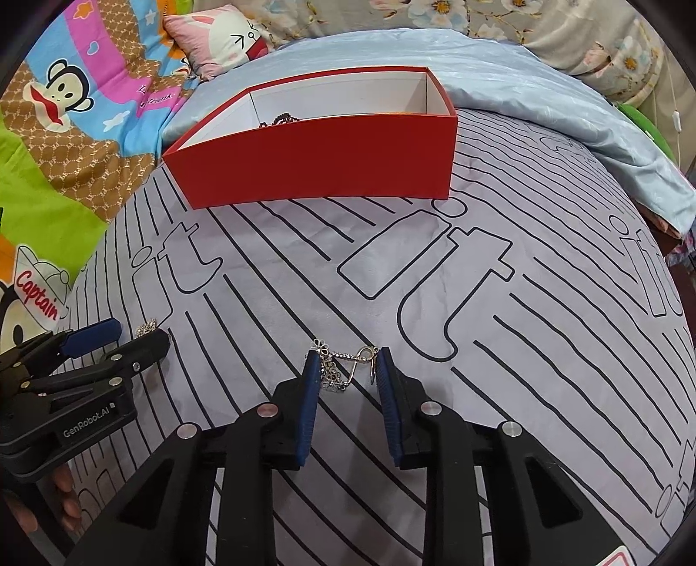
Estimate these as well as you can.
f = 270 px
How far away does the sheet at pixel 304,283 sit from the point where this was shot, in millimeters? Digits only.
155
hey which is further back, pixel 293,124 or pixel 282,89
pixel 282,89
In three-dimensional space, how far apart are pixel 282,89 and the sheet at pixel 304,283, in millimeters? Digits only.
277
